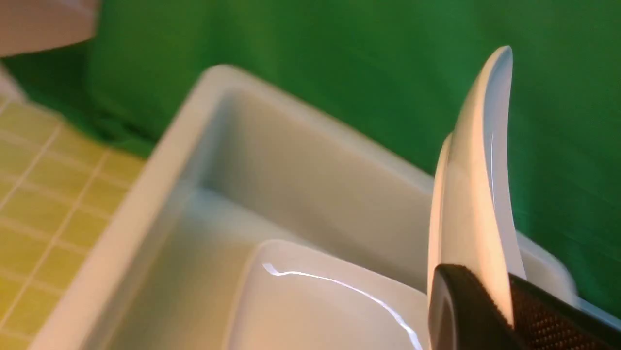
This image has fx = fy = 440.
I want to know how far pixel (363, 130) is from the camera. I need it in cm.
Close to 38 cm.
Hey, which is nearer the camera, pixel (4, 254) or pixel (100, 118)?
Pixel (4, 254) is closest.
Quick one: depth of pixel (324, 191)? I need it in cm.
I'd estimate 42 cm.
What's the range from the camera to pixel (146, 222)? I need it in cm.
About 26 cm from the camera.
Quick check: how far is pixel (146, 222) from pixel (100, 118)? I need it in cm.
~23 cm
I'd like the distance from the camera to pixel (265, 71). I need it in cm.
That's 35 cm.
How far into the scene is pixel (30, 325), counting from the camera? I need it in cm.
Its depth is about 33 cm.
